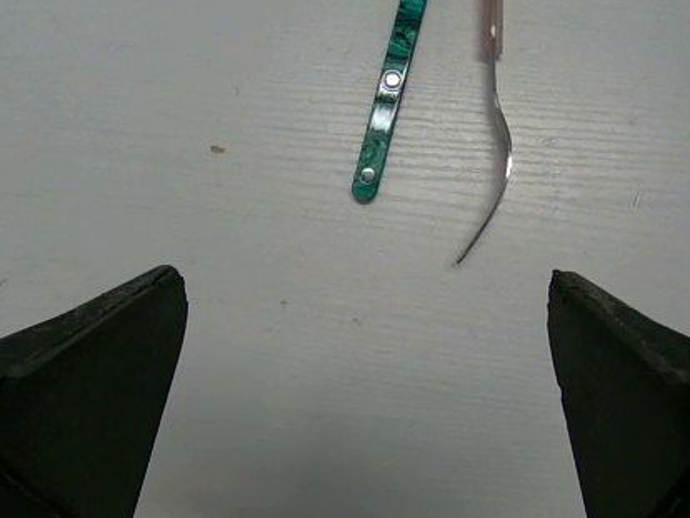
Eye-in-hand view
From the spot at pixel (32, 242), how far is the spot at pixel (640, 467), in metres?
The distance is about 0.300 m.
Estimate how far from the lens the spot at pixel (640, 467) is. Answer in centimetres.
Roughly 9.3 cm from the viewpoint.
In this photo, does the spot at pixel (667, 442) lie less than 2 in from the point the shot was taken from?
no
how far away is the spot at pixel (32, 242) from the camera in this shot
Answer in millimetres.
Its depth is about 321 mm.
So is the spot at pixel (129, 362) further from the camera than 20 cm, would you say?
no
